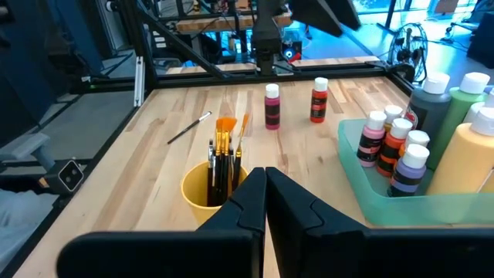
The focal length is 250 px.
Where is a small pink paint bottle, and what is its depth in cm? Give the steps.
Location: (272, 100)
Edges: (272, 83), (272, 129)
Size in pixels = 129 − 83 = 46 px
Real size ≈ 10.0 cm
Depth = focal length × real size ÷ size in pixels = 250 × 10.0 ÷ 46 = 54.3 cm
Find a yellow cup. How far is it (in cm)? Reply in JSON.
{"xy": [194, 181], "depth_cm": 32.2}
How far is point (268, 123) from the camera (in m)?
0.557
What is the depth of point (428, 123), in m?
0.371
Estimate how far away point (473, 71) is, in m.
2.603
